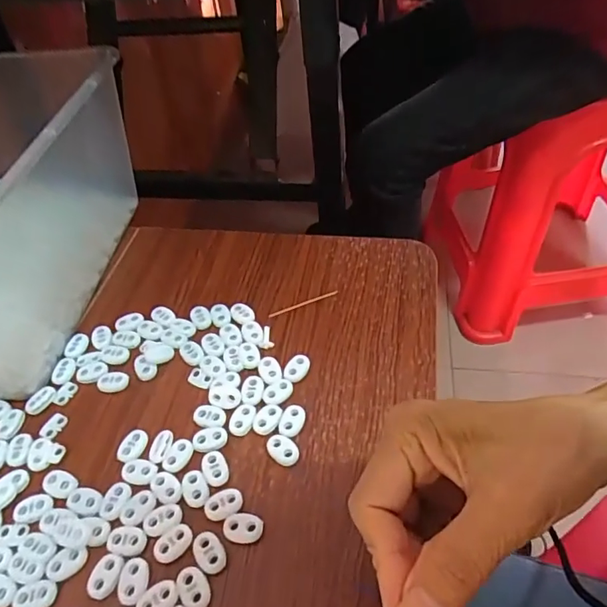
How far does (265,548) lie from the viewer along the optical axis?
27.7 centimetres

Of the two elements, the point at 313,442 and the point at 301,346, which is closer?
the point at 313,442

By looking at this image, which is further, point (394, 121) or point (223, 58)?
point (223, 58)

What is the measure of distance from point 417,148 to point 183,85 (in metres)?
1.052

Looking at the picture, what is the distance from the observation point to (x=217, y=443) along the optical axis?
1.049ft

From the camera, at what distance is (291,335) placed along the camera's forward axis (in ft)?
1.243

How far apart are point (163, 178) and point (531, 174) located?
0.572 metres

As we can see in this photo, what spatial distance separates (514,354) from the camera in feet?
3.150

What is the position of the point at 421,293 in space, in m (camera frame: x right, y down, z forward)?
(0.096, -0.008, 0.399)

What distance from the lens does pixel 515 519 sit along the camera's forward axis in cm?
17.4

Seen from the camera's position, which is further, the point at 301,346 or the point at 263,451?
the point at 301,346

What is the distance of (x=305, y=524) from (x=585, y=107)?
70.3 cm

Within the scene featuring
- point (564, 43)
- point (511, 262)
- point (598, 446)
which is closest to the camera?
point (598, 446)

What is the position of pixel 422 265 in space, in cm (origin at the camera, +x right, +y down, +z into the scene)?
(10.1, -3.2, 41.6)

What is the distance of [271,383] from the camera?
346mm

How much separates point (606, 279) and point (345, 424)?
79.0 centimetres

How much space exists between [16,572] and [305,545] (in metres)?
0.163

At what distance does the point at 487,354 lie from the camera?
3.170 feet

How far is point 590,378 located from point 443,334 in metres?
0.274

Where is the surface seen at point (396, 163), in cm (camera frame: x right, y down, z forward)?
(13.4, -20.0, 70.3)

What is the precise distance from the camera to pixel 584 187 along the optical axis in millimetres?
1122

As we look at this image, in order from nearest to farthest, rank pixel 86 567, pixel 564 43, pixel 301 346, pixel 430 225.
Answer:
1. pixel 86 567
2. pixel 301 346
3. pixel 564 43
4. pixel 430 225

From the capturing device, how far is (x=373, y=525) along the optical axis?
0.652ft
